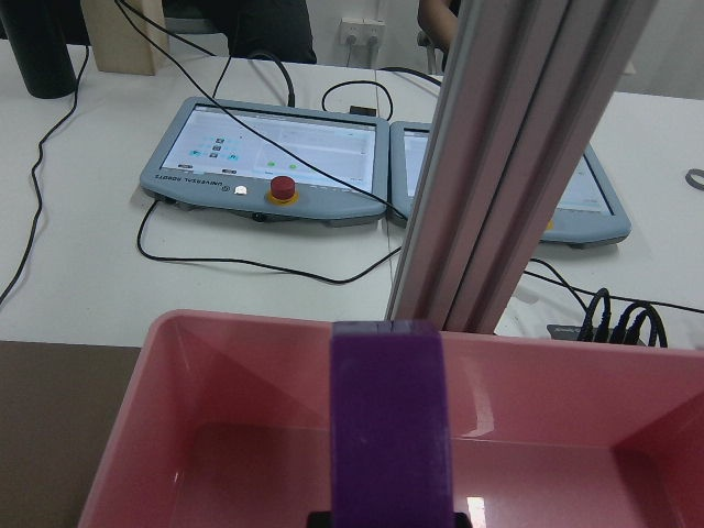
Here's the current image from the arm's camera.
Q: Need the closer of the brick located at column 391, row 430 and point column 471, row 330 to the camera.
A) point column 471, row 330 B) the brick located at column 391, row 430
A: B) the brick located at column 391, row 430
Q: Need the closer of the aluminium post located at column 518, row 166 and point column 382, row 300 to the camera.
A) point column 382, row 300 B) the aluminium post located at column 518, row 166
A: B) the aluminium post located at column 518, row 166
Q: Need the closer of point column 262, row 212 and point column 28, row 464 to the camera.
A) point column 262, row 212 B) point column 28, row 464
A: B) point column 28, row 464
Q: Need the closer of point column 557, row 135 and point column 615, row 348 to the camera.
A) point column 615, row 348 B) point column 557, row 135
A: B) point column 557, row 135
